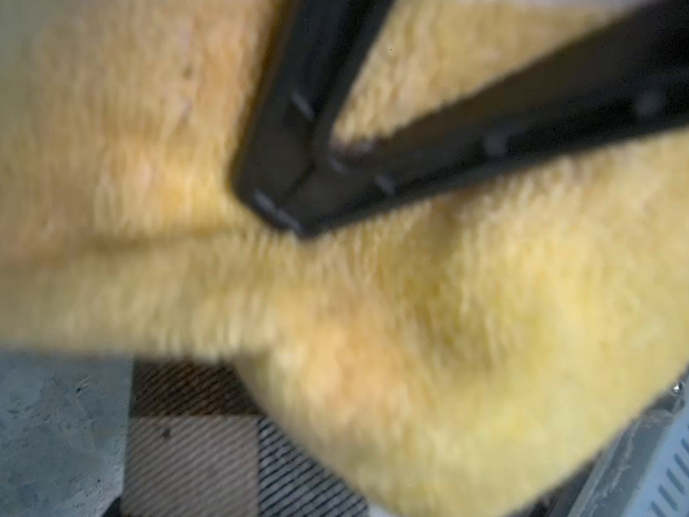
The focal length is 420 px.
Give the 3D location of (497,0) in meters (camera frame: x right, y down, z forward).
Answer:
(0.017, -0.028, 0.054)

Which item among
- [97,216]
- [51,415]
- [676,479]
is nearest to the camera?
[97,216]

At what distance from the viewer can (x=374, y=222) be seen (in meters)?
0.059

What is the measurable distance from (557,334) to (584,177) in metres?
0.019

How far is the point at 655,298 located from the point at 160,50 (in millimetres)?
71

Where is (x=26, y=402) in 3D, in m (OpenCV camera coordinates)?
(-0.127, 0.054, 0.149)

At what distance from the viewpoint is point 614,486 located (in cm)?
25.4

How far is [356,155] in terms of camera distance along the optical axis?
0.186 ft

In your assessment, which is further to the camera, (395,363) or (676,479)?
(676,479)

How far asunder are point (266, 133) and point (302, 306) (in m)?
0.021

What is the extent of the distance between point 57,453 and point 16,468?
0.052 feet

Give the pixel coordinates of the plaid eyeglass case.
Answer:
[202,473]

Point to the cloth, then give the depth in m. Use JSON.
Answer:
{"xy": [137, 178], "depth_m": 0.051}

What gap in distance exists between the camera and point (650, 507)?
0.857 feet

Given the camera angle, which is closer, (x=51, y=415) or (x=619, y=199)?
(x=619, y=199)

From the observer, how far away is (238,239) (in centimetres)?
5.5

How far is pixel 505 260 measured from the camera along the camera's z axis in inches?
2.29

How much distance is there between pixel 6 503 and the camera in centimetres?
14.1

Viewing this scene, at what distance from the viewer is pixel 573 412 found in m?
0.061
